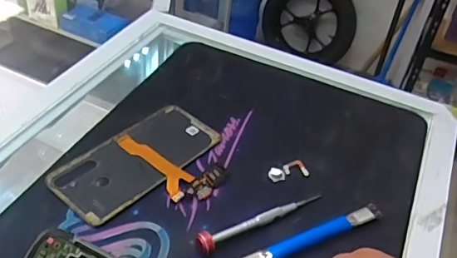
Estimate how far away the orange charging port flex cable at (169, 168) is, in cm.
42.3
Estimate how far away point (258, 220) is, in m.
0.380
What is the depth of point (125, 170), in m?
0.431
